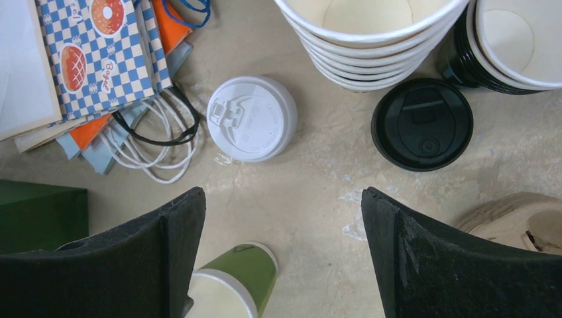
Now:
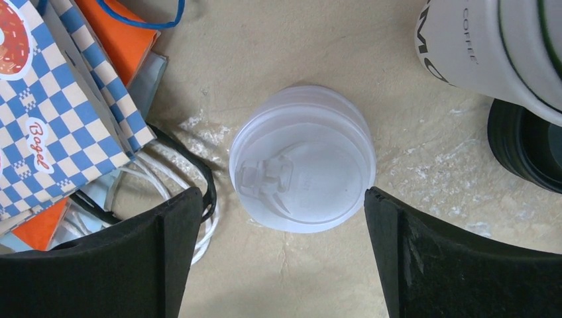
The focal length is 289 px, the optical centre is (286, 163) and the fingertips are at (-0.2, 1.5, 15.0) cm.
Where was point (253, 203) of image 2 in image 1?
[215, 129]
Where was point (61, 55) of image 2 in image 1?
[137, 29]
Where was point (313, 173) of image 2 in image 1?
[253, 118]
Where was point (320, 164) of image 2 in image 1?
[258, 113]
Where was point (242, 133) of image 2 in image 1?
[220, 87]
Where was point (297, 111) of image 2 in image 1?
[250, 79]
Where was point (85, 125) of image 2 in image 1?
[136, 68]
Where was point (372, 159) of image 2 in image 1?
[289, 119]
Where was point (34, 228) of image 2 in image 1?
[84, 132]
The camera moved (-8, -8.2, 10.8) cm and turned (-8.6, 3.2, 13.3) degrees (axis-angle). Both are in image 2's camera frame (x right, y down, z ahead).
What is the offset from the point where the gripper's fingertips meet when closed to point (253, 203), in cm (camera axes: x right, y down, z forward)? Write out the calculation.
Same point in image 1: (215, 129)
Lens distortion: small
Corrected for the turn = (215, 129) rotated by (8.6, -3.2, -13.3) degrees = (184, 104)
Parallax in y = 104 - 203 = -99 px
Pixels from centre = 104 - 163 = -59 px
Depth = (focal length * move down - pixels from centre * move ahead) / parallax = (289 * (-8.2) - (-59) * 10.8) / (-99) = (-2369.8 - (-637.2)) / (-99) = -1732.6 / (-99) = 17.5 cm
Right of the camera = (x - centre x) * depth / focal length = (253 - 286) * 17.5 / 289 = -2.0 cm
Down from the camera = (y - centre y) * depth / focal length = (203 - 163) * 17.5 / 289 = 2.4 cm
From the fingertips = (right, down, depth) - fingertips = (-2.0, 2.4, 17.5) - (-0.2, 1.5, 15.0) = (-1.8, 0.9, 2.5) cm
If I closed now, would that point be between the fingertips? no
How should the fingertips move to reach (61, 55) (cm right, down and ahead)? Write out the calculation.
Same point in image 1: (137, 29)
Lens distortion: small
Corrected for the turn = (137, 29) rotated by (8.6, -3.2, -13.3) degrees = (67, 12)
Parallax in y = 12 - 55 = -43 px
Pixels from centre = 12 - 163 = -151 px
Depth = (focal length * move down - pixels from centre * move ahead) / parallax = (289 * (-8.2) - (-151) * 10.8) / (-43) = (-2369.8 - (-1630.8)) / (-43) = -739 / (-43) = 17.2 cm
Right of the camera ~ -13.6 cm
Down from the camera ~ -6.6 cm
From the fingertips = (right, down, depth) - fingertips = (-13.6, -6.6, 17.2) - (-0.2, 1.5, 15.0) = (-13.4, -8.1, 2.2) cm
If I closed now, would that point be between the fingertips? no
